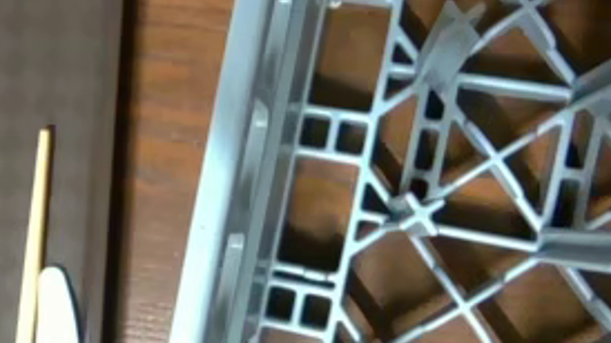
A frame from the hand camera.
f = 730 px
For this photo, is the spot at pixel (266, 214) or the spot at pixel (485, 72) closer to the camera? The spot at pixel (266, 214)
What's the camera depth reading for the spot at pixel (81, 263)? Approx. 0.296 m
Find the depth of the spot at pixel (471, 221). Approx. 0.284 m
Depth estimate for the spot at pixel (326, 18), please. Approx. 0.298 m
how about the spot at pixel (538, 203), is it farther than 0.1 m from the camera
Write 1 for yes and 0 for no. 1
